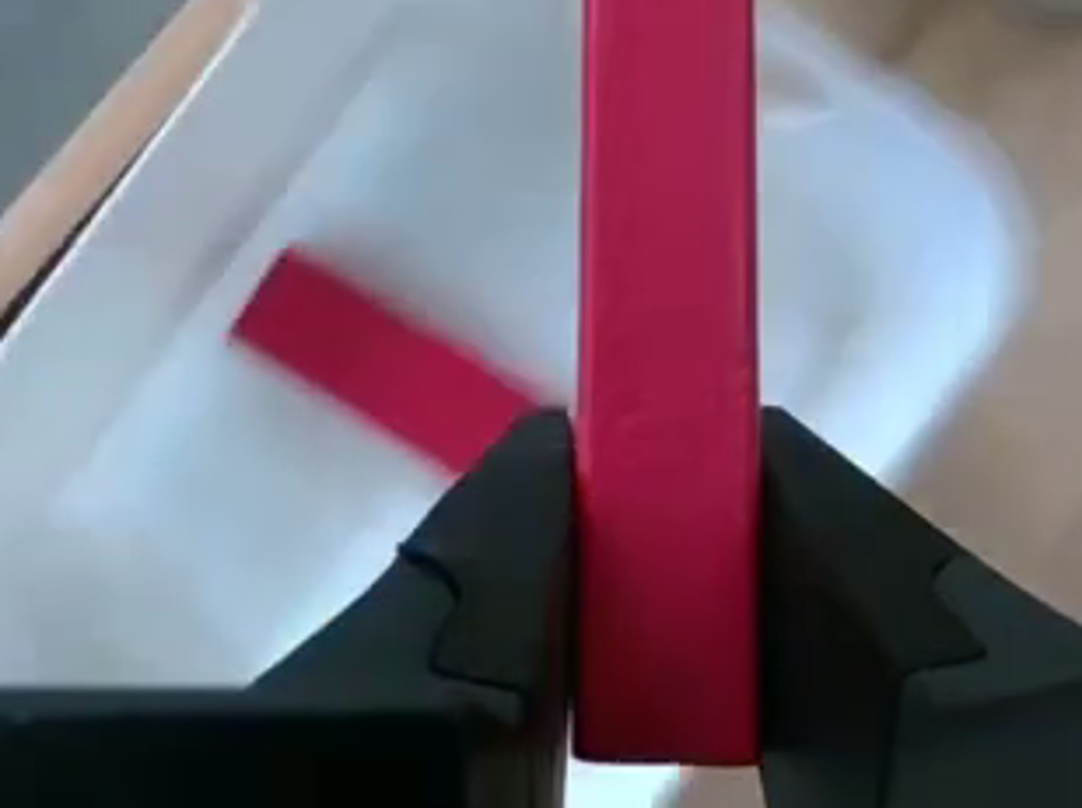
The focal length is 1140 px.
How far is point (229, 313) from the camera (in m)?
0.26
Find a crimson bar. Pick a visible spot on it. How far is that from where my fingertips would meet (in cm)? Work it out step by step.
Where the fingertips would meet: at (651, 471), depth ≈ 11.0 cm
Crimson bar: at (667, 159), depth ≈ 9.7 cm
Forward = object depth - fingertip depth = 9.7 - 11.0 = -1.3 cm
Right of the fingertips ≈ 0.0 cm
Down from the fingertips ≈ -2.9 cm
Straight-line distance = sqrt(forward^2 + right^2 + down^2) = sqrt((-1.3)^2 + 0.0^2 + (-2.9)^2) = 3.2 cm
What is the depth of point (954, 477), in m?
0.23
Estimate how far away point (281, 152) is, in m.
0.25
